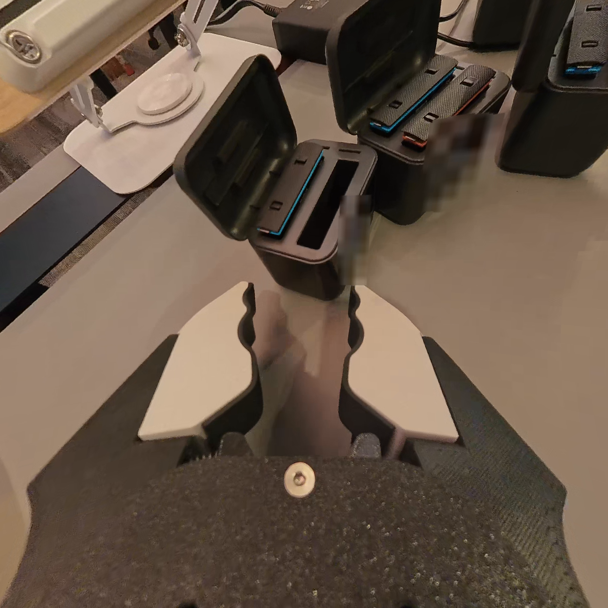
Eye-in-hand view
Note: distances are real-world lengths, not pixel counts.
line length the spot at pixel (227, 359) to the spot at pixel (235, 260)	11.8cm
lens-to-spot at pixel (511, 205) distance	15.9cm
the spot at pixel (392, 251) z-depth	16.4cm
camera-to-spot at pixel (42, 154) distance	162.6cm
